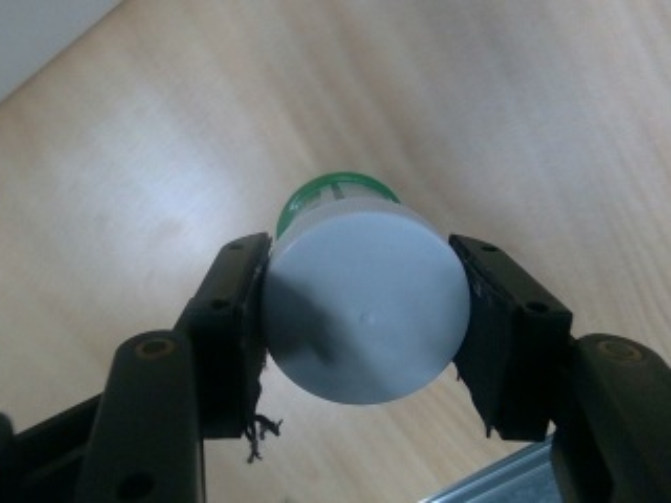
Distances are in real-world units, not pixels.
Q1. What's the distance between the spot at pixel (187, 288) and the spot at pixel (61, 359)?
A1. 65 millimetres

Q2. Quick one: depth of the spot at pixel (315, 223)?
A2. 85 millimetres

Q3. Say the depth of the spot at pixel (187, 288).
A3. 184 millimetres

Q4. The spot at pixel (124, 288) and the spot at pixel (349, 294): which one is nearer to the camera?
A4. the spot at pixel (349, 294)

